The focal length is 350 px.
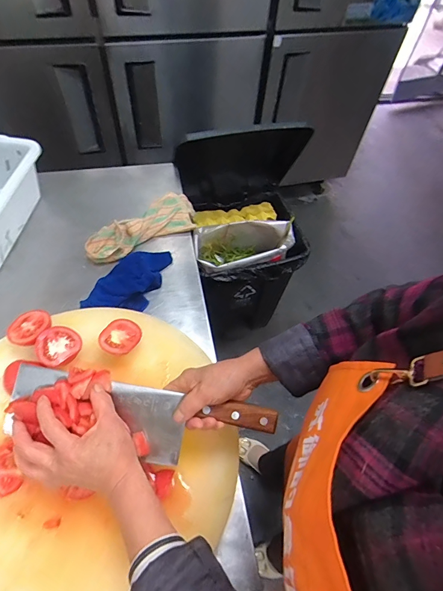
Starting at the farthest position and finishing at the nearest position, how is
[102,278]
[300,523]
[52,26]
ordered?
[52,26]
[102,278]
[300,523]

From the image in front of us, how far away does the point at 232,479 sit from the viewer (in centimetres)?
48.4

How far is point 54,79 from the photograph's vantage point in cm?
121.0

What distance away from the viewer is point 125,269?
26.67 inches

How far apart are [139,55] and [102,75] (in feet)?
0.499

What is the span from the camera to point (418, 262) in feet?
6.199

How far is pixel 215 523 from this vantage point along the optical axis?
17.81 inches

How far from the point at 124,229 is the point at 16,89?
0.933m

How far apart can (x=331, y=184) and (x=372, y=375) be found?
181.4 cm

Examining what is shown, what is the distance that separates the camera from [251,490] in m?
1.167

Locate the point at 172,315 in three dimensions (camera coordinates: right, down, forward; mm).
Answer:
(-97, 40, 686)

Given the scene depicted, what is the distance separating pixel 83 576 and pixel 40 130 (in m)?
1.472

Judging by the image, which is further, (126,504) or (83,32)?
(83,32)

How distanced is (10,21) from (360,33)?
1.189 m

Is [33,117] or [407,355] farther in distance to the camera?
[33,117]

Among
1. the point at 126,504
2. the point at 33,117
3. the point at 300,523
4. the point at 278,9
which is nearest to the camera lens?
the point at 300,523

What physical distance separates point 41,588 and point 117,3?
4.776 ft

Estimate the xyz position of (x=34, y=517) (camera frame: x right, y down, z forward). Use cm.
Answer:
(-24.3, 28.8, 45.1)

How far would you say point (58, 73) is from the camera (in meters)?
1.197

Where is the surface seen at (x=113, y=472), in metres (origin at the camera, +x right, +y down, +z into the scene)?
(-0.122, 0.200, 0.393)

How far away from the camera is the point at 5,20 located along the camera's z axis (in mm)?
1159

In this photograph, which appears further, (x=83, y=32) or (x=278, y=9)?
(x=278, y=9)

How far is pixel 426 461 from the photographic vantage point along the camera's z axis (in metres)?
0.214
